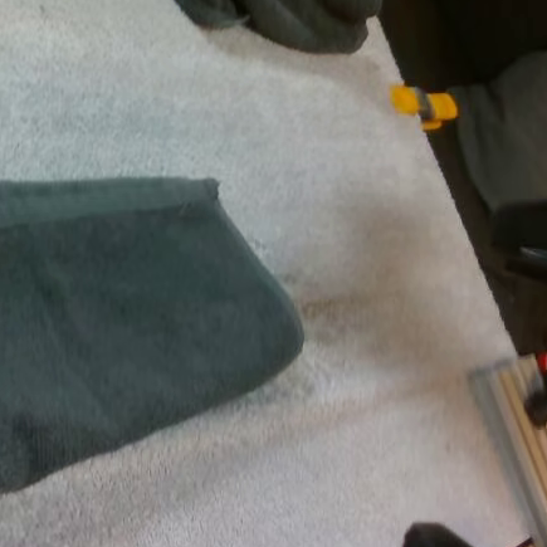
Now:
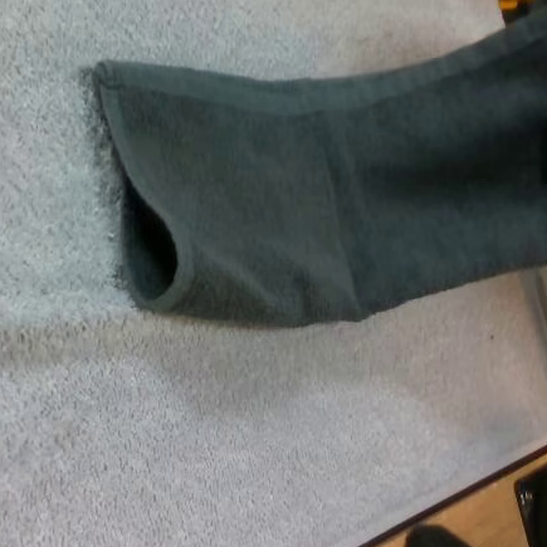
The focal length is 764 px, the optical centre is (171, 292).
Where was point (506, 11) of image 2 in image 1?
[430, 133]
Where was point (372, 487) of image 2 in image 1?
out of view
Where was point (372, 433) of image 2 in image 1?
out of view
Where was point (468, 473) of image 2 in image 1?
out of view
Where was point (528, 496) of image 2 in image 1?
out of view
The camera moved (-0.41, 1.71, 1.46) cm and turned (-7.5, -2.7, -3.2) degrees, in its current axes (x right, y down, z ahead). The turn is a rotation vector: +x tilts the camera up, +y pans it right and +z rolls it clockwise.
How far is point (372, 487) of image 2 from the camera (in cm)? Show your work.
In image 1: out of view, so can't triangulate
Depth by eye ≈ 42.2 cm
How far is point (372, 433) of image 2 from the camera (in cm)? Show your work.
In image 1: out of view, so can't triangulate
Depth by eye ≈ 43.0 cm
